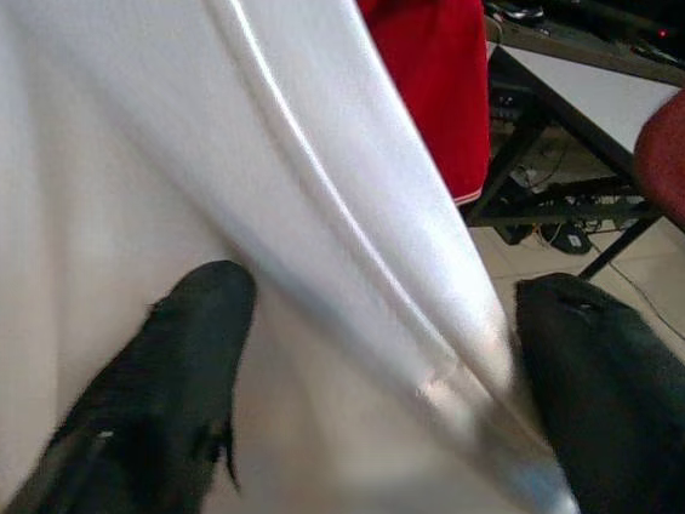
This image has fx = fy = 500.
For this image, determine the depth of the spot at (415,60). Approx. 0.449m.
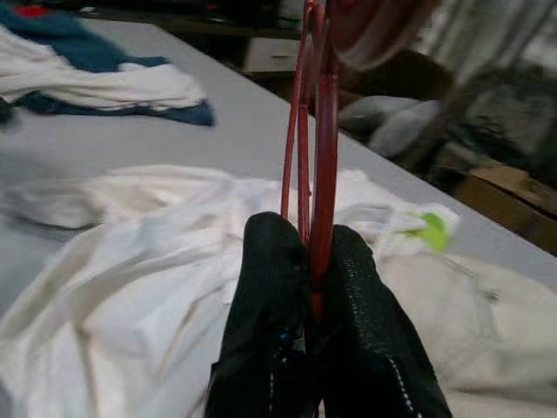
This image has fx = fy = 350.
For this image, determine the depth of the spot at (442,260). Approx. 0.331m.
